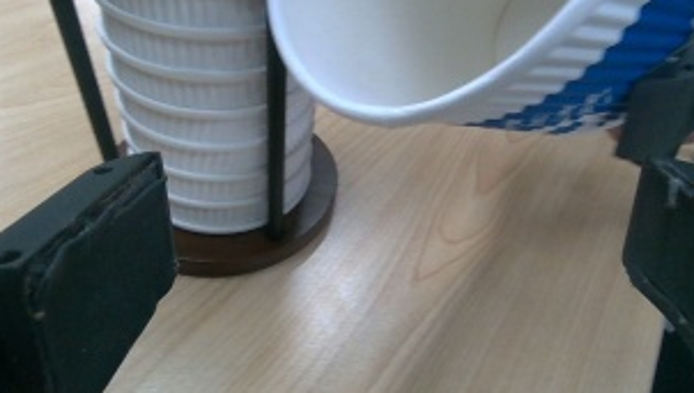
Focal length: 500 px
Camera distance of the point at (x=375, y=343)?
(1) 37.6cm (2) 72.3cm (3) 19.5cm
(3) 19.5cm
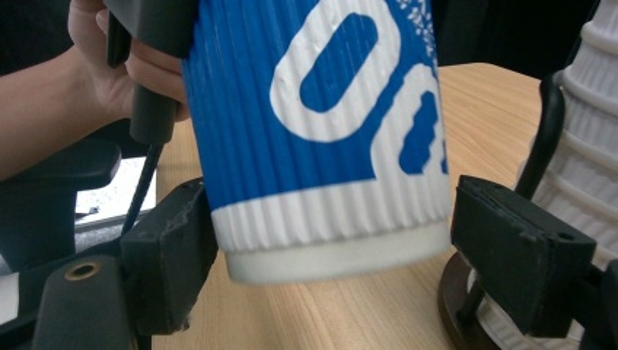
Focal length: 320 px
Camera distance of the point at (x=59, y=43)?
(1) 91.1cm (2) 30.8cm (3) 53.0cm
(1) 91.1cm
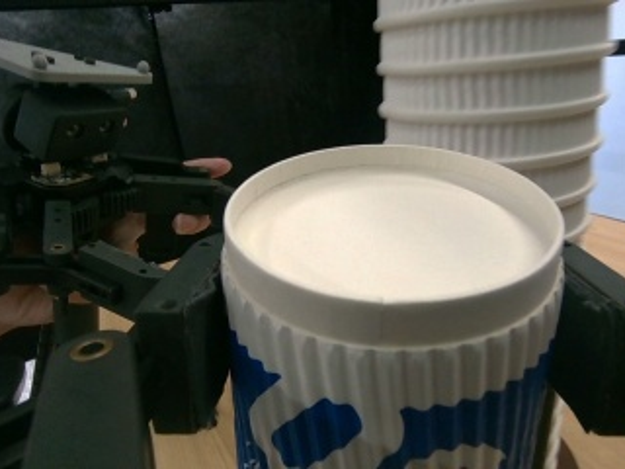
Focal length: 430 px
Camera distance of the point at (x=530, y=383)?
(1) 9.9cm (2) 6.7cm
(2) 6.7cm
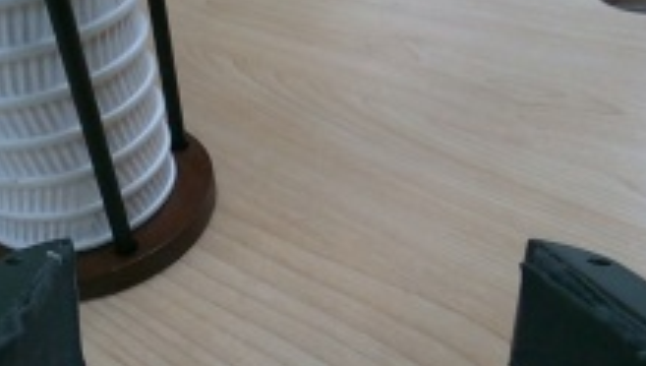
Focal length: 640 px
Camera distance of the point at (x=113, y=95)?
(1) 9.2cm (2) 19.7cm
(2) 19.7cm
